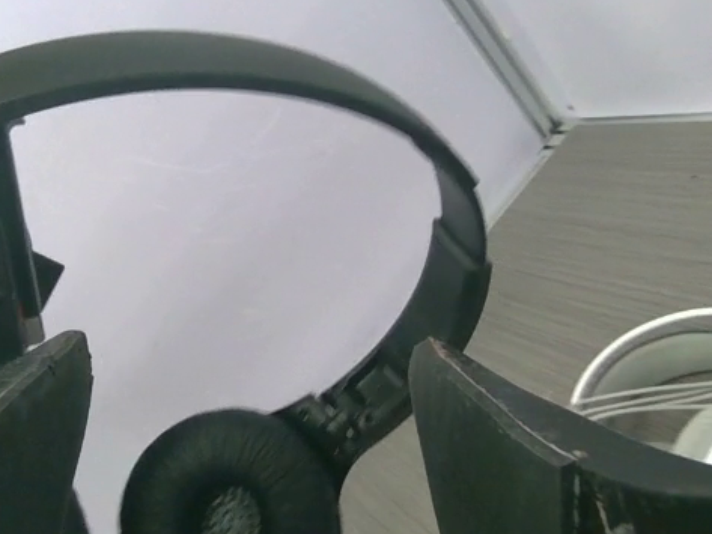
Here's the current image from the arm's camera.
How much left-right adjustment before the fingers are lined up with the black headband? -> 2.8 centimetres to the left
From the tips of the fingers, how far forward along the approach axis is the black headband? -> approximately 1.2 centimetres
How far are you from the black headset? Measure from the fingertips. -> approximately 6.5 centimetres
